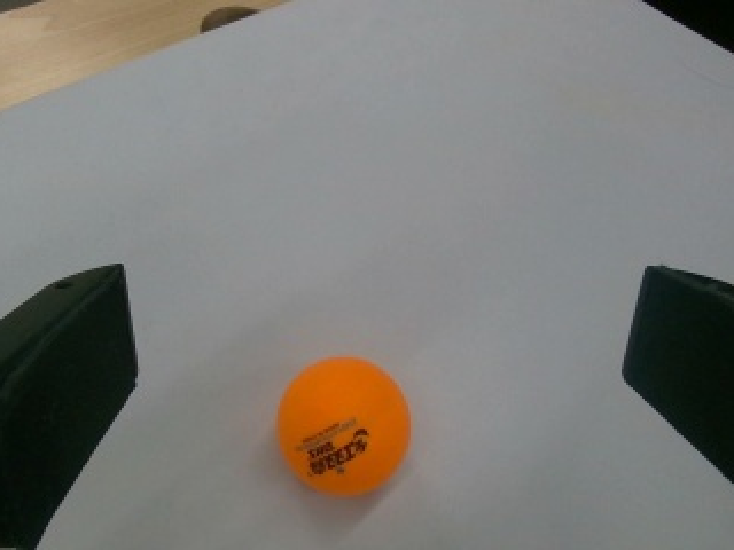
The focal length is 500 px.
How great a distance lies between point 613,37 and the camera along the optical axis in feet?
1.098

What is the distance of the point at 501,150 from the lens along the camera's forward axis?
259 millimetres

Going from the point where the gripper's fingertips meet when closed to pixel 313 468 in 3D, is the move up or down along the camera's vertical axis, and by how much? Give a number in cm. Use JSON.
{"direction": "down", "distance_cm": 5.0}

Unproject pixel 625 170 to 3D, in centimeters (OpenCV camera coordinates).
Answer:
(13.3, -5.4, 26.9)

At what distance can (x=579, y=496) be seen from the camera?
175 millimetres

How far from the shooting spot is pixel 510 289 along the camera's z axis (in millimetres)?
215

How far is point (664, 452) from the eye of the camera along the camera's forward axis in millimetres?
191

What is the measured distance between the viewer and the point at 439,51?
29.3cm

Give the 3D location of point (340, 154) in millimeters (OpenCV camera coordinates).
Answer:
(-13, -57, 235)

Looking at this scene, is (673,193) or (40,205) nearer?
(40,205)

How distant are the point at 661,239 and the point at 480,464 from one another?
0.493 feet

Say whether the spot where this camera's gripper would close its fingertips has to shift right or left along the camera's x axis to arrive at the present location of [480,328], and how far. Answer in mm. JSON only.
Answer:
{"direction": "right", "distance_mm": 44}

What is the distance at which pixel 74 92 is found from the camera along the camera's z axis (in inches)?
8.78

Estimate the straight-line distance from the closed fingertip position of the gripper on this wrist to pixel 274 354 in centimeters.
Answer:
7.9

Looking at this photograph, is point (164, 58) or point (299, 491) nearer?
point (299, 491)

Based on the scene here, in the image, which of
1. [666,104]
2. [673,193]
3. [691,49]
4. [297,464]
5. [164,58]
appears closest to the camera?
[297,464]

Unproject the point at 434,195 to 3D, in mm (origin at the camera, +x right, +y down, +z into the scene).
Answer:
(31, -37, 234)

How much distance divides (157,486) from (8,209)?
4.93 inches

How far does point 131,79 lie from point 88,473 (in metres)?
0.184

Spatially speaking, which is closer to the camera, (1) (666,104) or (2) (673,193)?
(2) (673,193)

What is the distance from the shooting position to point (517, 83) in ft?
0.954

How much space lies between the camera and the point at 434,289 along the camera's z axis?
0.207 meters

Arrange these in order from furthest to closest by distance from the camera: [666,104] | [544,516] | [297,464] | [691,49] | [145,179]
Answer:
[691,49]
[666,104]
[145,179]
[544,516]
[297,464]

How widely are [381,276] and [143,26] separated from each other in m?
0.225

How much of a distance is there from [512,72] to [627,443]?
0.209 m

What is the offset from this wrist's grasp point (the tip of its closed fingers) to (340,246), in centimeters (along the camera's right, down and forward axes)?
(-1.2, -1.4, 9.6)

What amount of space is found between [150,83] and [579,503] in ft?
0.835
